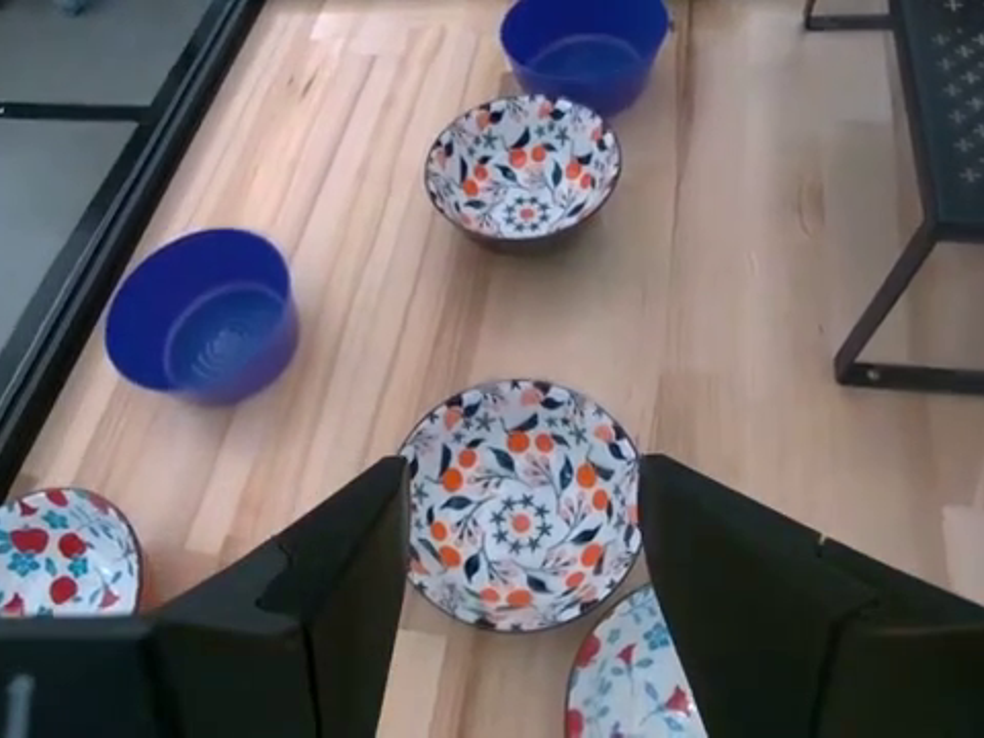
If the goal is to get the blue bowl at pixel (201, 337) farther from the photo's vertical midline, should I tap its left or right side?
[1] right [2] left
[1] right

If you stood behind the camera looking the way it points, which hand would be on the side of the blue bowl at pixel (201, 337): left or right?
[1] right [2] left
[2] left

